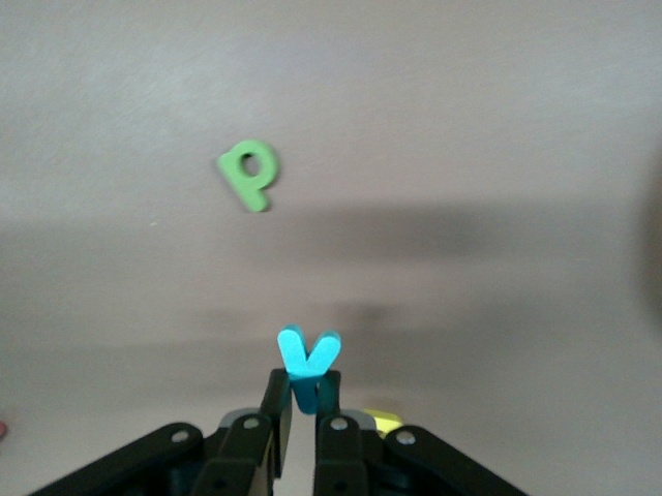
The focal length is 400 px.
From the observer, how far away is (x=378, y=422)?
229mm

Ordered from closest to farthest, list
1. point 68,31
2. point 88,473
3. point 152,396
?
point 88,473 < point 68,31 < point 152,396

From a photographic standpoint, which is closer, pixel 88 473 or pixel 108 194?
pixel 88 473

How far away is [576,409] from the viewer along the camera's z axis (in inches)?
9.38

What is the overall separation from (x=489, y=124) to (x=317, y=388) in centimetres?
15.3

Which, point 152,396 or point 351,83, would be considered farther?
point 152,396

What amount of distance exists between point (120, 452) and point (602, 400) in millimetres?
257

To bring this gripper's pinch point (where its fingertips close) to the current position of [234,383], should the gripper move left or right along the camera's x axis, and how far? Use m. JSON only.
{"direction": "left", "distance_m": 0.046}

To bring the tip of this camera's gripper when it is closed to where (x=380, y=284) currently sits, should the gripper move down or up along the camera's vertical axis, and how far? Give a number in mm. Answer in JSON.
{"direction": "up", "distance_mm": 41}

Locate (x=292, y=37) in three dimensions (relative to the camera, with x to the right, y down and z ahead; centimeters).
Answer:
(-2.0, -10.2, 19.1)

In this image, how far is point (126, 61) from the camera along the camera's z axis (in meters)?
0.191

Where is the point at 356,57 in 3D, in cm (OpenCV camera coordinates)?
(1.1, -9.3, 19.3)

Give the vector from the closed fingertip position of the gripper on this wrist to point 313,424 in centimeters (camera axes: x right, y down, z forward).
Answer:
(-0.1, 4.4, 7.2)

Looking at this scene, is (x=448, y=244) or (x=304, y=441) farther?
(x=304, y=441)

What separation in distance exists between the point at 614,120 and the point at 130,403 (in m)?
0.305

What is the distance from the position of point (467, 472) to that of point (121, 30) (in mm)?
226

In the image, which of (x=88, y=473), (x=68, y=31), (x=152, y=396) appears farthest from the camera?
(x=152, y=396)

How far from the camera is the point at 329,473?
9.0 centimetres

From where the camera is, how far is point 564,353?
0.755ft

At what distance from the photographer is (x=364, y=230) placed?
8.33 inches

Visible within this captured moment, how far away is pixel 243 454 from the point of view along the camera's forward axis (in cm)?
10.4

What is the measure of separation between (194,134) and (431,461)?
0.175 meters

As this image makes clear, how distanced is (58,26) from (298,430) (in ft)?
0.800

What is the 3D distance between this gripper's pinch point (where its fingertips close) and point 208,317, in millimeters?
83

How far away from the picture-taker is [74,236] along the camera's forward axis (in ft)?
0.681

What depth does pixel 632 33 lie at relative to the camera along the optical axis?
0.639 ft

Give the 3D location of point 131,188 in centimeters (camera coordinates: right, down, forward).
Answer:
(-10.3, -3.1, 20.3)
